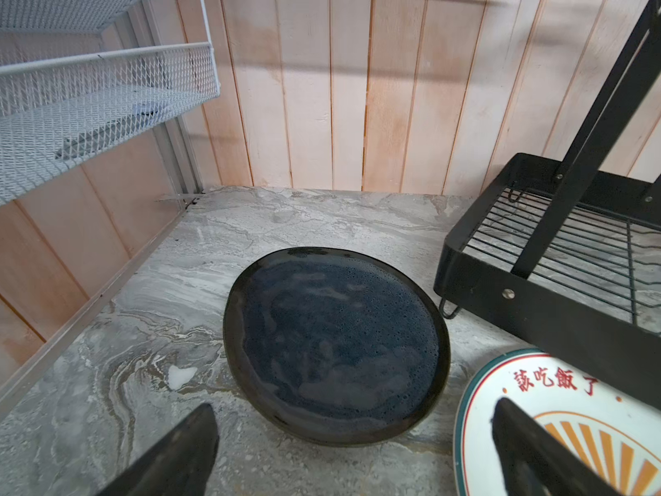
[request] Horizontally in the photo, is the path from the glossy black round plate located at (338, 348) to the cream plate located at (650, 455) to the right or to the left?
[reply] right
[request] in the frame, does the glossy black round plate located at (338, 348) sit left or right of the dish rack located at (612, 266)?
[reply] left
[request] So if the arm pushes the gripper 200 millimeters forward, do the fingertips end up past the glossy black round plate located at (338, 348) or not?
[reply] yep
[request] When the dish rack located at (612, 266) is moved over to the glossy black round plate located at (338, 348), does it end up farther from the camera or closer to it?
[reply] closer
[request] The glossy black round plate located at (338, 348) is the goal: which vertical direction on screen gets the cream plate located at (650, 455) there?
[reply] up
